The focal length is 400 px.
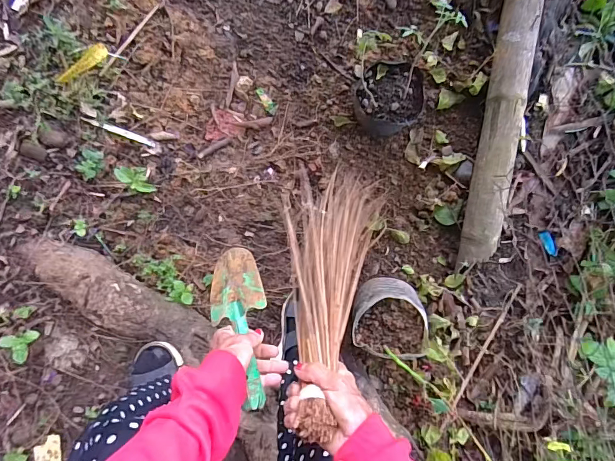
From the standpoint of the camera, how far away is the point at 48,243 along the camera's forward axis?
776mm

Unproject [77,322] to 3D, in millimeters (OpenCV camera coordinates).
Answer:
(-441, 177, 788)

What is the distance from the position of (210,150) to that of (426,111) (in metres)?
0.516

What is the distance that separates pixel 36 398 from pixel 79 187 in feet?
1.391

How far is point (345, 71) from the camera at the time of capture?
35.92 inches

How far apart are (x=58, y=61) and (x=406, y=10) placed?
749mm

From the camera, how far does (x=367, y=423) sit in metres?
0.377

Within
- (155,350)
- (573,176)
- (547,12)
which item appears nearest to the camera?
(155,350)

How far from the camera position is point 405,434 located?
938mm

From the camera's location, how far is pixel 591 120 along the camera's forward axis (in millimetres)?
954

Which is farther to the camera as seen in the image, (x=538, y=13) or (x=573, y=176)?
(x=573, y=176)

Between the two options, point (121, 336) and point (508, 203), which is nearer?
point (121, 336)

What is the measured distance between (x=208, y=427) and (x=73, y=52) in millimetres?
760

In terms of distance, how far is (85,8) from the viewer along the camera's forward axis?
80.7 centimetres

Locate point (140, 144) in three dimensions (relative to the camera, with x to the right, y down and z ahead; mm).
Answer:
(-346, -181, 848)

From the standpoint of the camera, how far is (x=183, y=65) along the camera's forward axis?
0.880 metres

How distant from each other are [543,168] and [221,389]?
3.181ft

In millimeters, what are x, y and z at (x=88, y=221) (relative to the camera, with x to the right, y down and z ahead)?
(-429, -18, 802)

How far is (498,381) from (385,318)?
420 millimetres

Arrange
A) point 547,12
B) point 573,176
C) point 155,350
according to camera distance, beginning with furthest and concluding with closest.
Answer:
point 573,176, point 547,12, point 155,350

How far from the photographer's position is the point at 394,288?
88.7 cm

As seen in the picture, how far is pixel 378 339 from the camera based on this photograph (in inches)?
33.46

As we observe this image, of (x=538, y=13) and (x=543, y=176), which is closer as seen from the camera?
(x=538, y=13)
